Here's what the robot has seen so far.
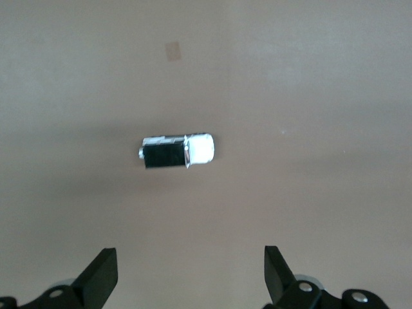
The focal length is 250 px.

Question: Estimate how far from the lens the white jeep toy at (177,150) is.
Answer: 0.431 m.

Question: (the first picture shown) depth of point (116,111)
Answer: 0.450 m.

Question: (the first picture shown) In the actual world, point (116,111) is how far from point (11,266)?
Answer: 0.421 m.

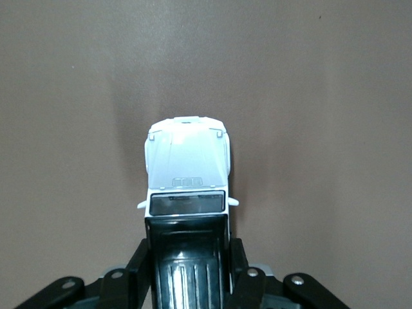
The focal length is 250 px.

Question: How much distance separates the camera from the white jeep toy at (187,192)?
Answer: 0.143 m.

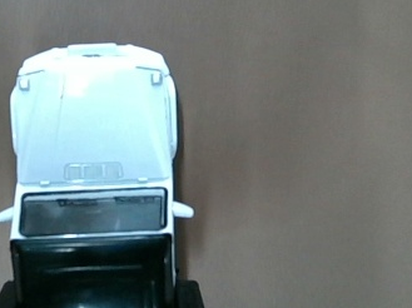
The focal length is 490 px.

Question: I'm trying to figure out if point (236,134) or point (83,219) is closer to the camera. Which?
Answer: Point (83,219).

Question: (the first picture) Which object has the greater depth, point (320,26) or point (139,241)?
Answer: Point (139,241).

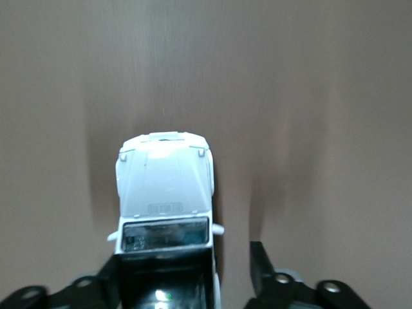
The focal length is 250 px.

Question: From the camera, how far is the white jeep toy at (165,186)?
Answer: 0.131 m.

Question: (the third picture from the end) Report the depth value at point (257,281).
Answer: 0.108 m.

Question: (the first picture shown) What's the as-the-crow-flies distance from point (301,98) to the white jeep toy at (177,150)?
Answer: 0.242 m.

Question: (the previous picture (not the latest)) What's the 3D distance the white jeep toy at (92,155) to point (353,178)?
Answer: 0.097 m.

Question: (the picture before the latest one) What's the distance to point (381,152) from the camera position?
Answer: 0.186 m.

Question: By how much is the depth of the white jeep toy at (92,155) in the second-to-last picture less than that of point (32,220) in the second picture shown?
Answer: 0.034 m.

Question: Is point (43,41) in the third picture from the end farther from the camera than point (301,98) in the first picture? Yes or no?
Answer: No.

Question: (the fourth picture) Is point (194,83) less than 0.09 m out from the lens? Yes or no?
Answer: No.

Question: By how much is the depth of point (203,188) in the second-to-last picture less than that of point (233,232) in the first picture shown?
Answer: 0.349 m.

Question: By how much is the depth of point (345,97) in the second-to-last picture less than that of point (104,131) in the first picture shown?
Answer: 0.280 m.

